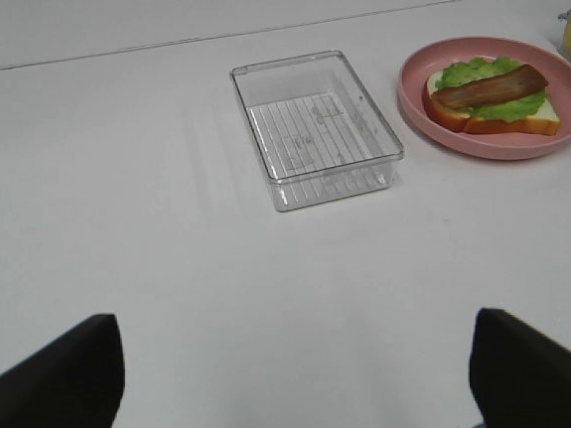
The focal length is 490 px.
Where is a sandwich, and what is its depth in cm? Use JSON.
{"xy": [478, 96], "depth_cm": 53.6}
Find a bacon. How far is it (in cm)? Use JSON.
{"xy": [498, 89], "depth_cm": 54.0}
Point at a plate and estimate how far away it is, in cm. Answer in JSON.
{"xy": [568, 89], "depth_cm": 56.3}
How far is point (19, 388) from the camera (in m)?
0.08
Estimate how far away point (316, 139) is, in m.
0.55
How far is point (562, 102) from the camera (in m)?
0.56
